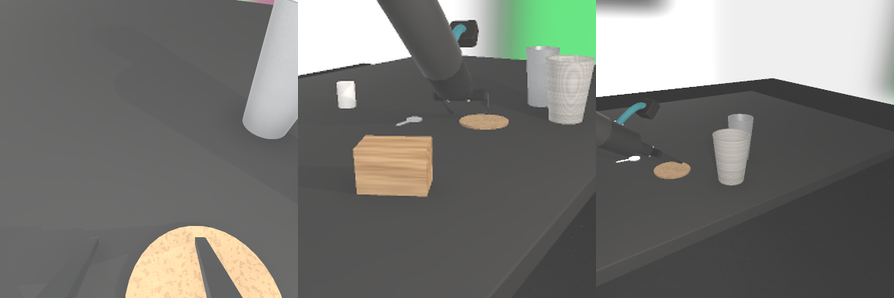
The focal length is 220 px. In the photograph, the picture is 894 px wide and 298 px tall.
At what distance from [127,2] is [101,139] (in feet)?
1.672

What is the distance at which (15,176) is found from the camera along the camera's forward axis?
181mm

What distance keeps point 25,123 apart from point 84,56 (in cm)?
16.1

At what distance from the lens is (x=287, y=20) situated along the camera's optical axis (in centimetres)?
14.5

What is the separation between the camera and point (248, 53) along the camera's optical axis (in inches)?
14.14

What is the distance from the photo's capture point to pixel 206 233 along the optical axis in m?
0.143

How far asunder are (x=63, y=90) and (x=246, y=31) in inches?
15.23

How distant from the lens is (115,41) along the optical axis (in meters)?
0.381

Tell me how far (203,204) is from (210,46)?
31.6 cm

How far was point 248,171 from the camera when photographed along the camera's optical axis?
18.4cm

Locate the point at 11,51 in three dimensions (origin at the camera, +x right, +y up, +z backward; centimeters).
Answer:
(-20.6, 14.7, -34.4)

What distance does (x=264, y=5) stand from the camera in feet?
1.937

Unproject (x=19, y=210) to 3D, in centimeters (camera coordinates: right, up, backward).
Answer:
(-9.1, -4.3, -16.1)

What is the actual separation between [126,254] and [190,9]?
0.588m

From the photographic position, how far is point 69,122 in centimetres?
22.9

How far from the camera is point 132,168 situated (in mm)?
186

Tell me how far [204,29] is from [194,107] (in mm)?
279

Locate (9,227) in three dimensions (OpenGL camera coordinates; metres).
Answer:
(-0.092, -0.052, -0.152)
